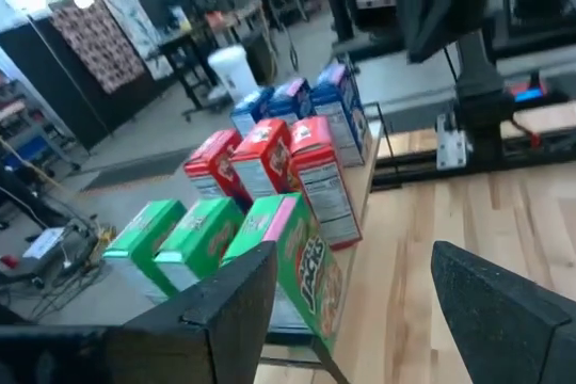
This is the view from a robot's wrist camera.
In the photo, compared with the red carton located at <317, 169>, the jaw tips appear lower.
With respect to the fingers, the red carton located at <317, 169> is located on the left.
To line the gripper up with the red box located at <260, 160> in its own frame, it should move 0.076 metres to the left and 0.032 metres down.
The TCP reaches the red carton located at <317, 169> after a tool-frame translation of 0.017 metres to the left, 0.031 metres down and 0.211 metres forward.
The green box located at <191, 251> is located 0.191 metres from the end effector's fingertips.
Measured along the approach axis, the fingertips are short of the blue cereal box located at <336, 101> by 0.354 metres.
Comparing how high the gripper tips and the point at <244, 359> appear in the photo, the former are higher.
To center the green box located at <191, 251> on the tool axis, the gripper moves 0.112 metres to the left and 0.074 metres down.
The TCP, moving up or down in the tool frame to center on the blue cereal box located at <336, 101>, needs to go 0.017 metres up.
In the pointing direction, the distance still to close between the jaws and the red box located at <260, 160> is 0.249 metres.
